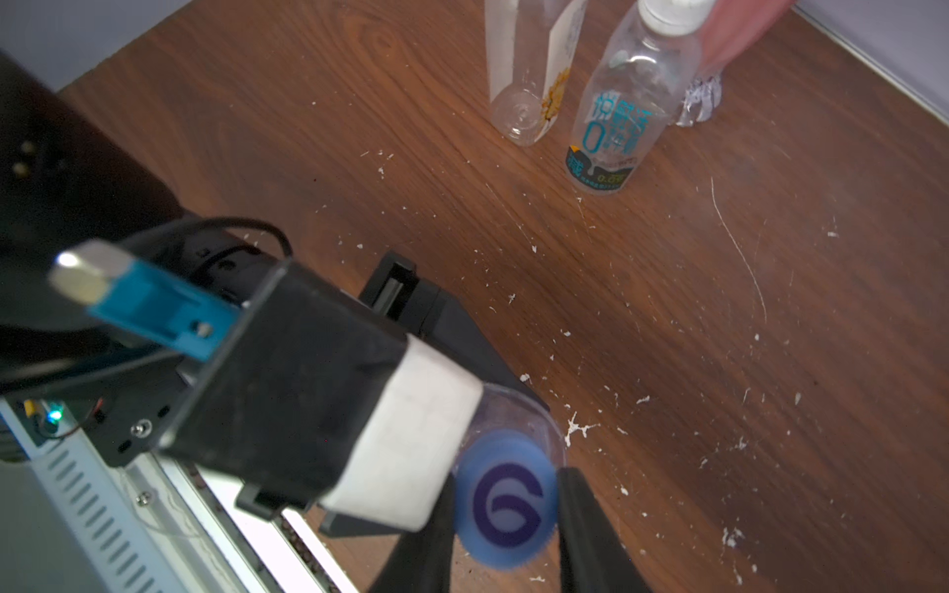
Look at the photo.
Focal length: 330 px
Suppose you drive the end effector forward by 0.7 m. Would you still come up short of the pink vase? no
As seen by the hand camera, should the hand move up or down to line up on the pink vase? up
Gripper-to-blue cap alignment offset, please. 0.003 m right / 0.016 m up
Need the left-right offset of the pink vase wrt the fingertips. 0.192 m right
